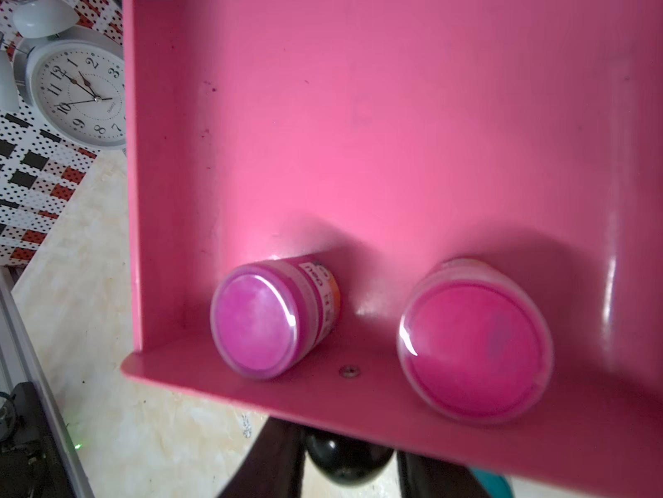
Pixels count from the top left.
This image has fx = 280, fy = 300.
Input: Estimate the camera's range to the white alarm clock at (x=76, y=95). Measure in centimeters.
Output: It's roughly 30.9 cm from the lens.
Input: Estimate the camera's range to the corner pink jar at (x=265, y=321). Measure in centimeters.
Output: It's roughly 7.7 cm from the lens.
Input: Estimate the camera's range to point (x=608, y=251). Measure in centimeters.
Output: It's roughly 7.2 cm from the lens.
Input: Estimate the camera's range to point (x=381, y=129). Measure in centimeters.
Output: It's roughly 9.3 cm from the lens.
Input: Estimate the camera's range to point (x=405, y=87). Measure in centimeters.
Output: It's roughly 8.9 cm from the lens.
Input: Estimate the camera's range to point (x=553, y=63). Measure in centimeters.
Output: It's roughly 7.3 cm from the lens.
